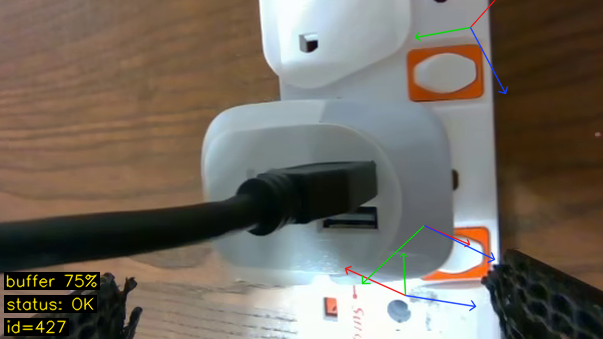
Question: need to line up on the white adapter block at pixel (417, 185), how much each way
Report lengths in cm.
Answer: 2.7 right, then 3.3 up

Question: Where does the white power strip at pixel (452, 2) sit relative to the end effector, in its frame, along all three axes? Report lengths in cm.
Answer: 4.5 right, then 6.8 up, then 4.3 forward

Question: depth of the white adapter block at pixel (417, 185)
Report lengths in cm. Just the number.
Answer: 8.1

